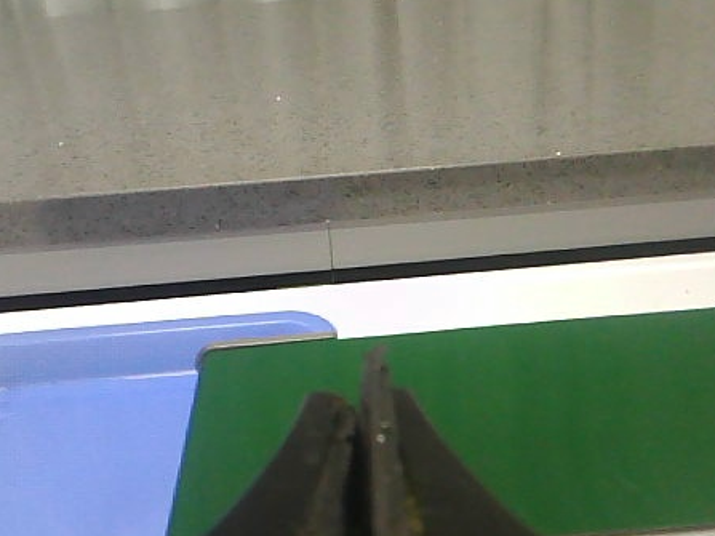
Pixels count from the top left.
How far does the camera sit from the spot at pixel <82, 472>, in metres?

0.461

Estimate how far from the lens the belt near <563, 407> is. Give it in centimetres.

38.6

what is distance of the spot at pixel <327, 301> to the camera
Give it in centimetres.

60.4

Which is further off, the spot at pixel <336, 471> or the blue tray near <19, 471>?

blue tray near <19, 471>

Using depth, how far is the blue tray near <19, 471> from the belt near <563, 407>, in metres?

0.314

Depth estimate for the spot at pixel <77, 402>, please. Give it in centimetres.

51.8

